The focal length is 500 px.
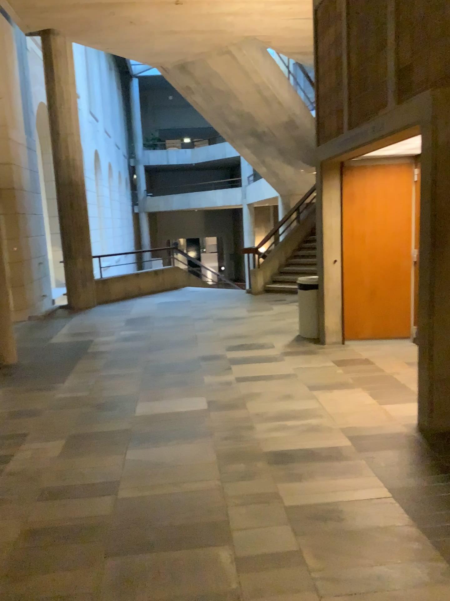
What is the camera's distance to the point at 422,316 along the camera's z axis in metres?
3.41

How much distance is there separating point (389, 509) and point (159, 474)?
4.33 ft

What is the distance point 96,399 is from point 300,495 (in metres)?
2.26

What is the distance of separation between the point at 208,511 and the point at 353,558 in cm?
77

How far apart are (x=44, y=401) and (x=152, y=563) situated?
246cm

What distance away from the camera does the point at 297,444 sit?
3371 mm

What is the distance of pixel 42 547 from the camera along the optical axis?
2.40 m

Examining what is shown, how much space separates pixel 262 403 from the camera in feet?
13.5

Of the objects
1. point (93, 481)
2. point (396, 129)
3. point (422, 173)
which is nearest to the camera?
point (93, 481)

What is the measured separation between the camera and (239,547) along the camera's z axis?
92.4 inches

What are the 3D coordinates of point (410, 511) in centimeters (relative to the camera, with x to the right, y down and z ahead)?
(95, 111, 255)

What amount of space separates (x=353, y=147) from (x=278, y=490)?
3075 millimetres

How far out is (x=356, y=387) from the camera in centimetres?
440

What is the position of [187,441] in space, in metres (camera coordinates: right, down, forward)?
(-0.25, 1.02, 3.47)

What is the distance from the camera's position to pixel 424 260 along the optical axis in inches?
130

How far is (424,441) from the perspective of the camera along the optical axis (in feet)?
10.9

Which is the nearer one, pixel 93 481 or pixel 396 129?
pixel 93 481

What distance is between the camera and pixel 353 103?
4918 millimetres

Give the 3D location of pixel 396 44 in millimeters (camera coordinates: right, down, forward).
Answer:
(1454, -2103, 4230)

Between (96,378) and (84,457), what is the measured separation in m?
1.74

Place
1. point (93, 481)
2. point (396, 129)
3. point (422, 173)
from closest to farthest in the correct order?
point (93, 481) → point (422, 173) → point (396, 129)
